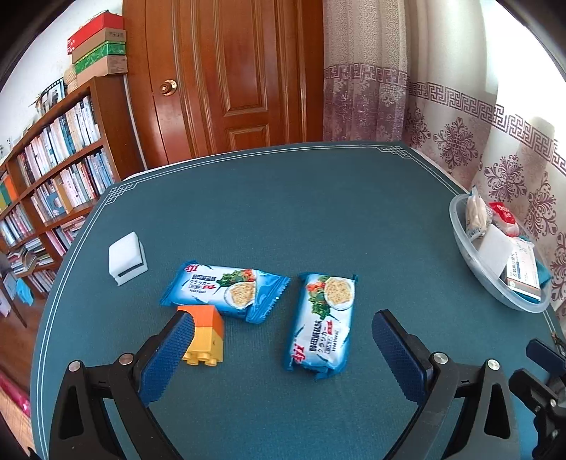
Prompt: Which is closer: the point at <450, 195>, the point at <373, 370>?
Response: The point at <373, 370> is the nearer one.

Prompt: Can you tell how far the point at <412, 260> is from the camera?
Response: 8.7 in or so.

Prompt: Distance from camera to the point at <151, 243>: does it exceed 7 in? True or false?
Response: True.

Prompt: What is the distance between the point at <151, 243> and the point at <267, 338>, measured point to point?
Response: Somewhere around 7.8 in.

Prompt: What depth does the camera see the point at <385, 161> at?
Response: Roughly 15.6 in.

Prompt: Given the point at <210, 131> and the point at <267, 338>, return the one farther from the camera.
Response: the point at <210, 131>

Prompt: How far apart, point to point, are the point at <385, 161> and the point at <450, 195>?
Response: Straight line: 6.1 in.

